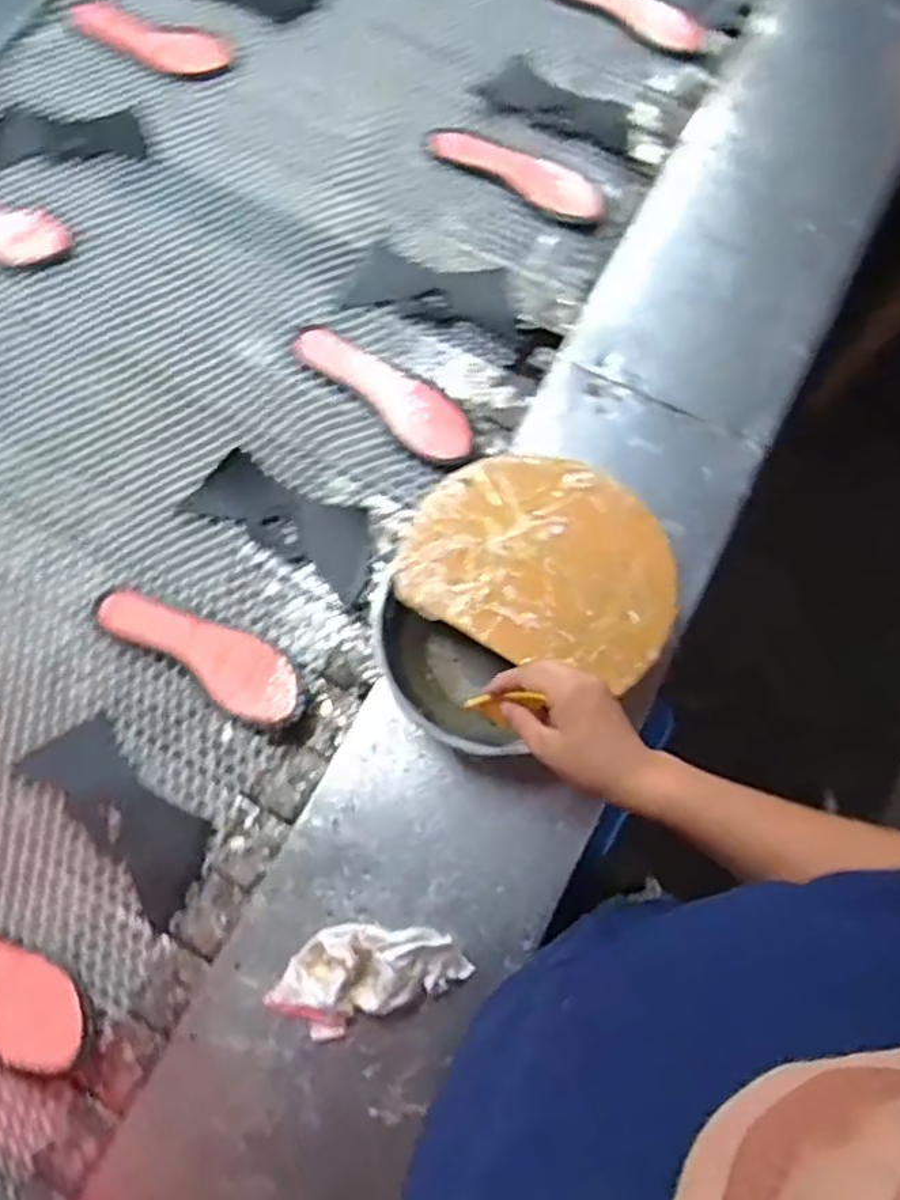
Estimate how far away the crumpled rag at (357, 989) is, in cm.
65.5
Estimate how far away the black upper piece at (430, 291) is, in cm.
91.7
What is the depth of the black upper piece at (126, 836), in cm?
73.7
